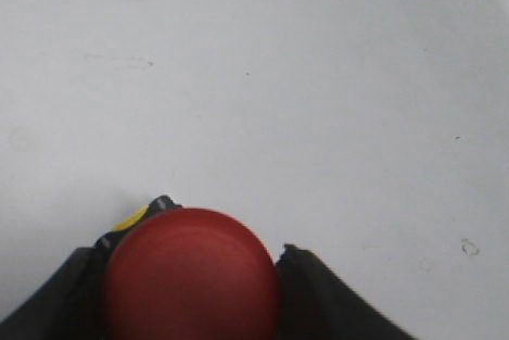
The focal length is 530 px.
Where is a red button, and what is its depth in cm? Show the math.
Location: (192, 298)
Opposite edges: (104, 303), (278, 303)
Apparent span = 278 − 104 = 174 px
Real span ≈ 3.7 cm
Depth = focal length × real span / apparent span = 530 × 3.7 / 174 = 11.3 cm
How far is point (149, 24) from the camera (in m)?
0.201
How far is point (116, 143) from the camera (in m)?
0.189
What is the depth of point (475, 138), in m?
0.236
